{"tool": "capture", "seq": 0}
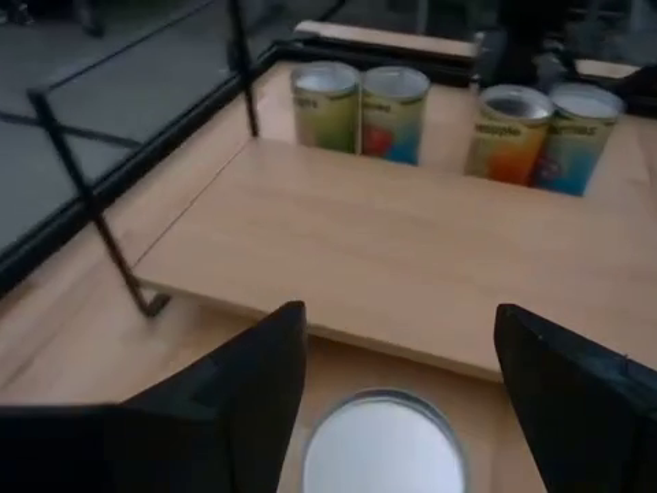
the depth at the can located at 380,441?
It's roughly 0.175 m from the lens.
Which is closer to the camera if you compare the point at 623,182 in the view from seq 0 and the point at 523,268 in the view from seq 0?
I'd say the point at 523,268 in the view from seq 0.
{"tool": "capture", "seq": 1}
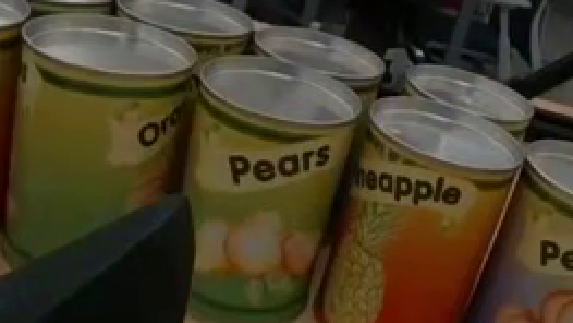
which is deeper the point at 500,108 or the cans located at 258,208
the point at 500,108
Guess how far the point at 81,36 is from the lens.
0.296 m or so.
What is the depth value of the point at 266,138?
It's 0.264 m away.
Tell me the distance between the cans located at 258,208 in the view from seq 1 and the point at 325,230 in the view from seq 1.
Close to 0.049 m.
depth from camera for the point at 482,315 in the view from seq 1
I'd estimate 0.307 m.
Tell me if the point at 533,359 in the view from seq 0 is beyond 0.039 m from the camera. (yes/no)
Yes
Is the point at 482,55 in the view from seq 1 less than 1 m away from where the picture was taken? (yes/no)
No
